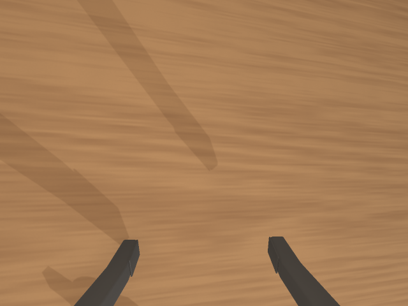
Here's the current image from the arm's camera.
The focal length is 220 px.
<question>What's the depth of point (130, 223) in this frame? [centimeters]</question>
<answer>12.9</answer>
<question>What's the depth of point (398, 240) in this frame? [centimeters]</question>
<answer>17.7</answer>
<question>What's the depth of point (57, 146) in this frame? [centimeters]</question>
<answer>12.2</answer>
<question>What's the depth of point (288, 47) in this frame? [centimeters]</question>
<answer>16.5</answer>
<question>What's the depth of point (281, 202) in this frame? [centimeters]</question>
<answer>15.4</answer>
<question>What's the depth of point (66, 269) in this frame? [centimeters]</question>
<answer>11.9</answer>
